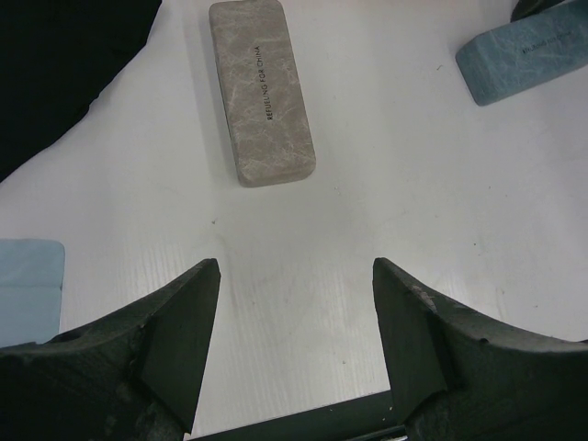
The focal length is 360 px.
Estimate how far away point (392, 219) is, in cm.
34.5
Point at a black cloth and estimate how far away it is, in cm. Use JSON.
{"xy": [64, 48], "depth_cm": 28.0}
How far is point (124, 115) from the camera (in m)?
0.31
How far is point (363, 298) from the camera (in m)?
0.33
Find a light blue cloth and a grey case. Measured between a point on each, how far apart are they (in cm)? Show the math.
Light blue cloth: pixel (31, 264), depth ~ 28.3 cm
Grey case: pixel (255, 64), depth ~ 30.3 cm
Offset across the image ~ 24.3 cm
Depth offset = 30.3 - 28.3 = 2.0 cm
Total distance = sqrt(offset across the image**2 + depth offset**2) = sqrt(24.3**2 + 2.0**2) = 24.4 cm
